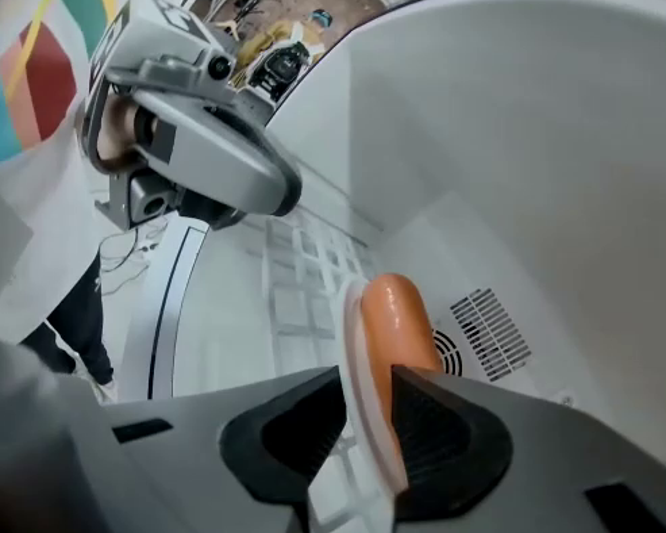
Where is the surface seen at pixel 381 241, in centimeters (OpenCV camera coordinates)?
(6.6, -3.5, 27.2)

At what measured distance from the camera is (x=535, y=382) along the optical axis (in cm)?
11.0

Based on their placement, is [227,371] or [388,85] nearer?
[388,85]

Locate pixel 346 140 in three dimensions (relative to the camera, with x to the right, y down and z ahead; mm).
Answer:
(10, -116, 169)

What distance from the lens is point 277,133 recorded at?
0.518 feet

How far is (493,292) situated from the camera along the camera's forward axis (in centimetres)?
16.3

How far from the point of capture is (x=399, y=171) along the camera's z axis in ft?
0.646

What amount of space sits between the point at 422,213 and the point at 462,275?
9.6cm

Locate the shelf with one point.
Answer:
[273,296]

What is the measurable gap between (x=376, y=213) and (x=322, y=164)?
0.293 ft

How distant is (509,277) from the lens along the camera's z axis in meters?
0.153

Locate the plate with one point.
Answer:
[364,378]

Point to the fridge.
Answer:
[580, 192]

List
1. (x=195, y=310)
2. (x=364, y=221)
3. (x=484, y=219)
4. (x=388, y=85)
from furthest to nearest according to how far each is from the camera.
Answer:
1. (x=195, y=310)
2. (x=364, y=221)
3. (x=484, y=219)
4. (x=388, y=85)

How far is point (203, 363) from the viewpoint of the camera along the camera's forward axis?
0.285m

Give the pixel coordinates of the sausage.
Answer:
[395,317]

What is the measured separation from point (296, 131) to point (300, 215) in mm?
86

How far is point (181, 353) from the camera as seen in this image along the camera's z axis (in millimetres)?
273

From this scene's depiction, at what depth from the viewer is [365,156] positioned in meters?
0.183

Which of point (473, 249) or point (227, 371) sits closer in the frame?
point (473, 249)

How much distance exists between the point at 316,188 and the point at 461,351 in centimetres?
22.3
